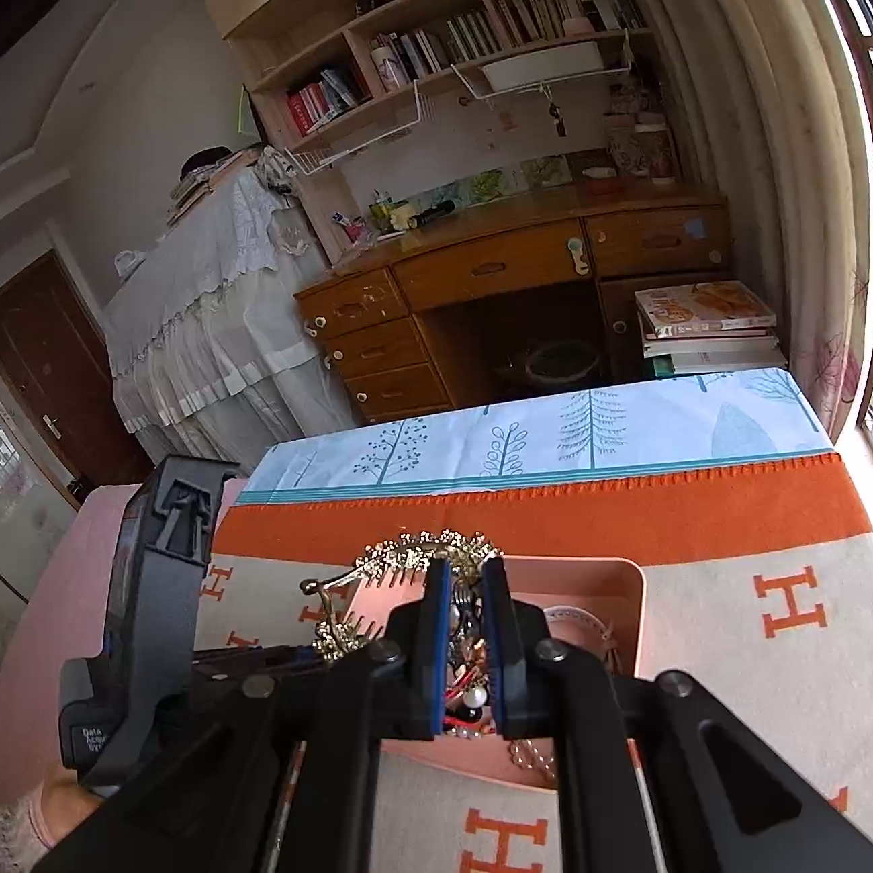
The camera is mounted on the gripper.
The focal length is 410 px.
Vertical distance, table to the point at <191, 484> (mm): 194
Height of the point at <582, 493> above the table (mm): 0
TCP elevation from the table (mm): 135
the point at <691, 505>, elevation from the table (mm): 0
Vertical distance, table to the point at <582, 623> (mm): 16
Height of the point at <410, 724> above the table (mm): 171
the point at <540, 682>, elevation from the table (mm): 161
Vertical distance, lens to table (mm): 242
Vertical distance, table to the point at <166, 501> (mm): 198
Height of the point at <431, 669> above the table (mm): 168
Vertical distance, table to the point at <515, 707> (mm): 164
